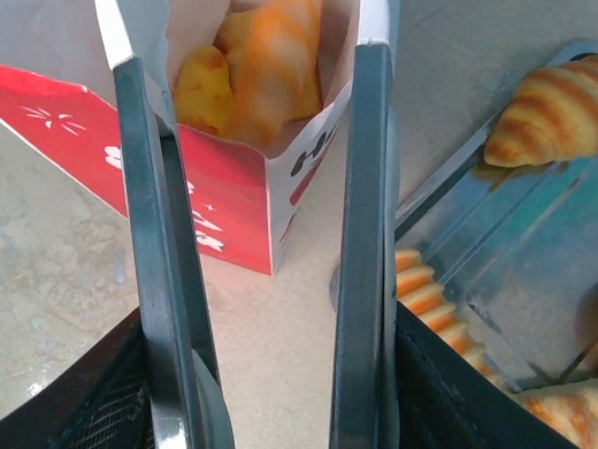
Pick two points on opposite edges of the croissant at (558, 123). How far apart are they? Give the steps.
Actual size ≈ 7.7 cm
Edges: (550, 67), (564, 161)
Size in pixels = sqrt((564 - 550)^2 + (161 - 67)^2) = 95 px
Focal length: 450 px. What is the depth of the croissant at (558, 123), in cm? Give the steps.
Distance from the camera = focal length * actual size / size in pixels = 450 * 7.7 / 95 = 36.5 cm
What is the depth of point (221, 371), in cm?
34.7
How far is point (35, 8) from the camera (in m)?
0.19
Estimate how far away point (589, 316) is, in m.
0.35
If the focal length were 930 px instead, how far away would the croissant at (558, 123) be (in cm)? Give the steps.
Distance from the camera = focal length * actual size / size in pixels = 930 * 7.7 / 95 = 75.4 cm
